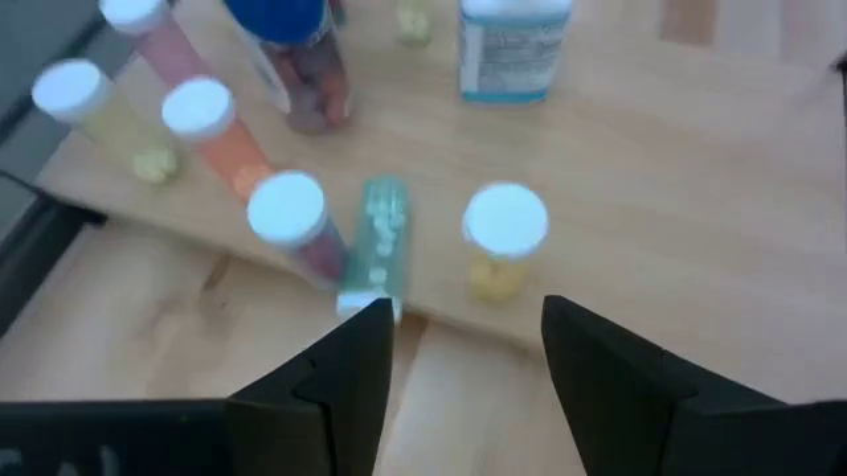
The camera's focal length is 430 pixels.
Tell me the sideways distance I'd have to cover to line up with the small green-tinted bottle near (375, 277). Round it.
Answer: 3 cm to the left
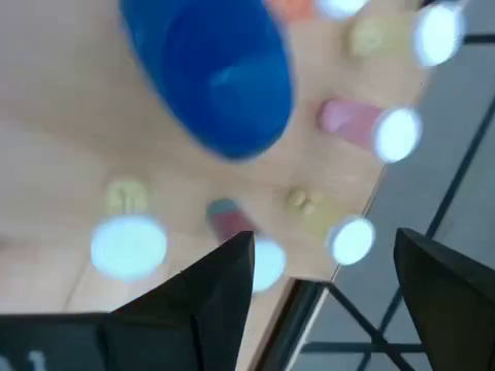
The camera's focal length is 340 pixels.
Tell me the sideways distance I'd have to cover to line up with the white cap near (129, 238). Round it.
Answer: 7 cm to the left
